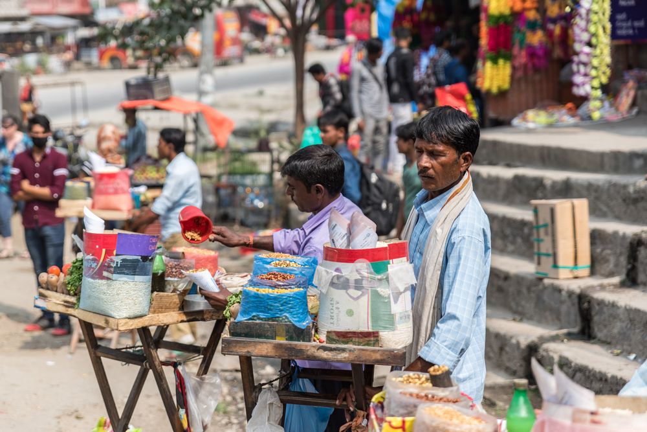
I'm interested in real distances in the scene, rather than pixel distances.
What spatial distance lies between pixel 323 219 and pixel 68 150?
9.92 metres

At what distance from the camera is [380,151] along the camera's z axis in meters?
11.0

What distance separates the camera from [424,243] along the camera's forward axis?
311cm

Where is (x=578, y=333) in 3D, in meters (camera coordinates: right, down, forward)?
(1.78, 0.82, 5.83)

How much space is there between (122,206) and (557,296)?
340 centimetres

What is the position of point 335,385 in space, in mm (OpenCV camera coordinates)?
(52, 738, 3648)

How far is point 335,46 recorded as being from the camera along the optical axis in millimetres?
36562

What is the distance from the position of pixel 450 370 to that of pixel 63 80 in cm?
2877

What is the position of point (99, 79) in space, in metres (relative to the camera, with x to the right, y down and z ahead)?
(-8.13, -4.92, 30.27)

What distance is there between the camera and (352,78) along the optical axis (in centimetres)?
1106

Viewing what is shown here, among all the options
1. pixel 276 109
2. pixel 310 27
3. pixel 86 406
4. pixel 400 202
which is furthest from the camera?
pixel 276 109

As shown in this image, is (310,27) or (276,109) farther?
(276,109)

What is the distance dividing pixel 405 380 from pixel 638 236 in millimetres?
3701

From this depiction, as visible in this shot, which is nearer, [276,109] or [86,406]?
[86,406]

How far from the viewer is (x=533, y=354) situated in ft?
19.0

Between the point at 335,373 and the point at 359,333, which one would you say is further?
the point at 335,373

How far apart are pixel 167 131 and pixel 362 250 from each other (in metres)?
3.86

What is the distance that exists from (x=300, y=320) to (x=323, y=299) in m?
0.14

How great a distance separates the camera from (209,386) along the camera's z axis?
3990 millimetres

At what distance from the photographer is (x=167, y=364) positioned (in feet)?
13.4

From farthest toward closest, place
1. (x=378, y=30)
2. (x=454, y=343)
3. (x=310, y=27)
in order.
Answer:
(x=378, y=30) → (x=310, y=27) → (x=454, y=343)

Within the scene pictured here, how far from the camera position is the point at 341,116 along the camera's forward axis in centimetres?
656

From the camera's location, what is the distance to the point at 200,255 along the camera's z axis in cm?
410
